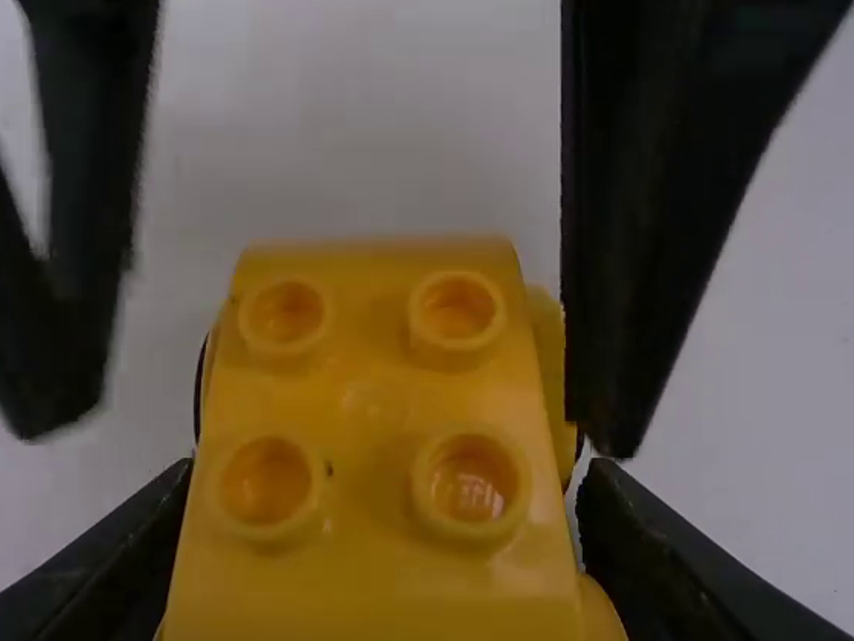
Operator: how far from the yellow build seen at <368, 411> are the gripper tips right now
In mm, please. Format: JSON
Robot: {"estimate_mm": 42}
